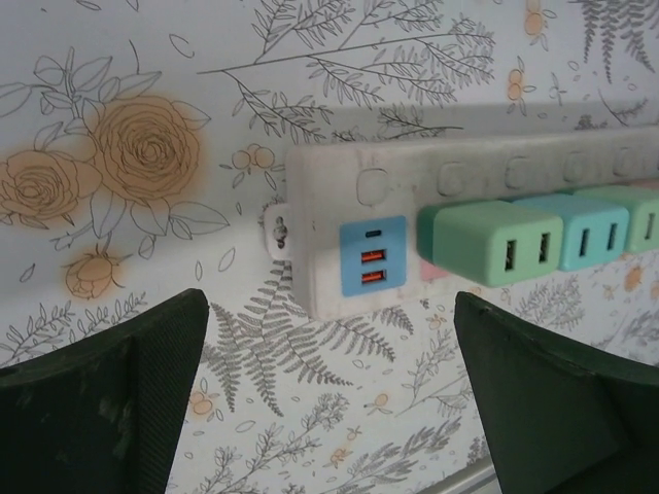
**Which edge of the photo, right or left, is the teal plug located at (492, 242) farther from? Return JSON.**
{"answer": "left"}

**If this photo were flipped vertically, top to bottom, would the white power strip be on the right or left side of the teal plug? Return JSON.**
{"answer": "left"}

